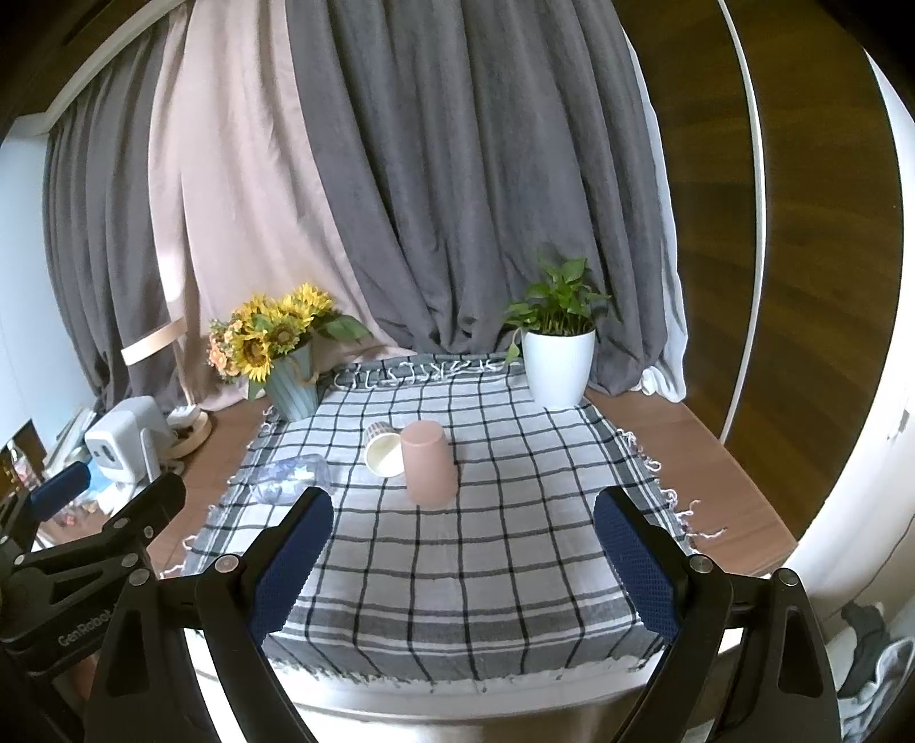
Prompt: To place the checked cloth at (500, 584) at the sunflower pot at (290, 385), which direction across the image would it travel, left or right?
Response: Left.

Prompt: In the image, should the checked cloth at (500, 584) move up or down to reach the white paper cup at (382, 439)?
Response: Up.

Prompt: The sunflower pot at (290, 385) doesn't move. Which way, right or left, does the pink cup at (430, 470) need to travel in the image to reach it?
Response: Left.

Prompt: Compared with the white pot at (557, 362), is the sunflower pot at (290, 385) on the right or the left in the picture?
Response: Left.

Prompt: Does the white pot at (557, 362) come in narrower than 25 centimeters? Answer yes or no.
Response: Yes.

